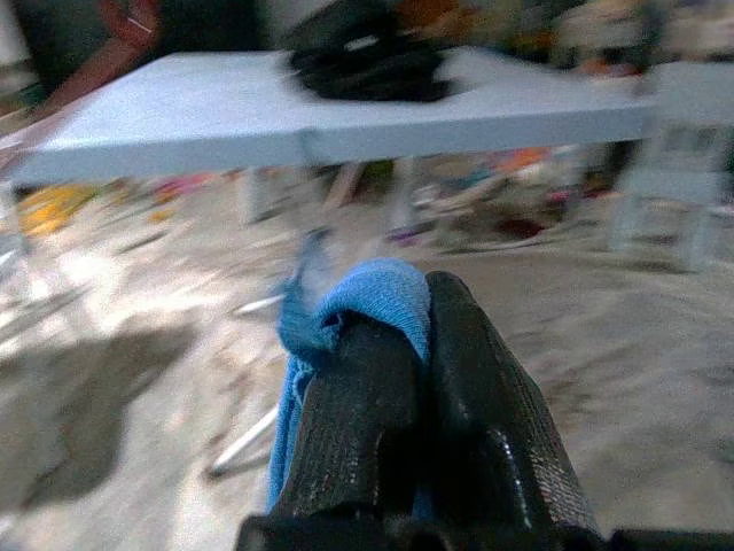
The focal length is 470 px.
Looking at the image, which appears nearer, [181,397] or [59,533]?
[59,533]

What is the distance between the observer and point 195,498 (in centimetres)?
89.4

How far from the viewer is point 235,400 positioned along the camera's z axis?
3.598 ft

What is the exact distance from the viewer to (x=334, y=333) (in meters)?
0.071

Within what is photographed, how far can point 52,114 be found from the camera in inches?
22.45

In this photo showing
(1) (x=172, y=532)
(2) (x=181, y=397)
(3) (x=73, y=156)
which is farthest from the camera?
(2) (x=181, y=397)

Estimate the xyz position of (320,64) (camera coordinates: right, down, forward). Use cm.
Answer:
(-6.1, -27.1, 61.8)

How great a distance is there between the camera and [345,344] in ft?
0.224

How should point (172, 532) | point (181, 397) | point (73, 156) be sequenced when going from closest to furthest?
point (73, 156) < point (172, 532) < point (181, 397)

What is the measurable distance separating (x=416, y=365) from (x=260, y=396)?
1108mm

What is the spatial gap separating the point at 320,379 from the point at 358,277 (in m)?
0.021

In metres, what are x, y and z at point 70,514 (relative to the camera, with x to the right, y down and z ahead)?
(-0.551, 0.456, 0.869)

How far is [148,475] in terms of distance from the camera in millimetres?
931

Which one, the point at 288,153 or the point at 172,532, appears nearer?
the point at 288,153

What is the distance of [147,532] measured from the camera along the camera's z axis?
33.16 inches

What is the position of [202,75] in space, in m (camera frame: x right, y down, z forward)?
(-0.279, -0.330, 0.791)

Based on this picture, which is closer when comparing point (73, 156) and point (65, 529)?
point (73, 156)

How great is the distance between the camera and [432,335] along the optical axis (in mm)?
72

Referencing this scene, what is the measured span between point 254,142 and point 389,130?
145 mm

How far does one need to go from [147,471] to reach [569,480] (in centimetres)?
106.2

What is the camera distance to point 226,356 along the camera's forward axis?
1.220 meters

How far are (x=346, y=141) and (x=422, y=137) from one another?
8.5cm

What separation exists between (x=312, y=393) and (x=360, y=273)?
0.079 ft
